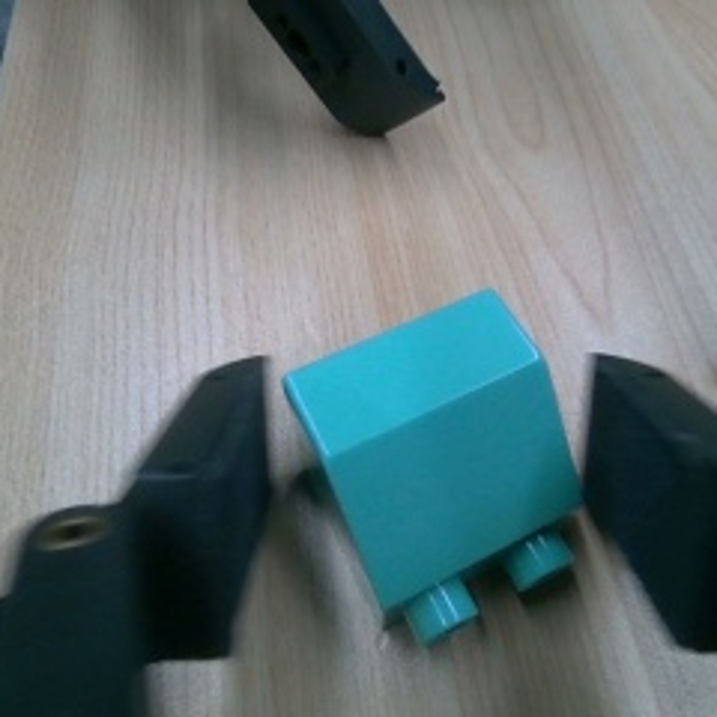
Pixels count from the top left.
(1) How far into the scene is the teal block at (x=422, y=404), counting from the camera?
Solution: Maybe 80 mm.
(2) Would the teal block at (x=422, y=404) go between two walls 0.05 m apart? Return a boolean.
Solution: true
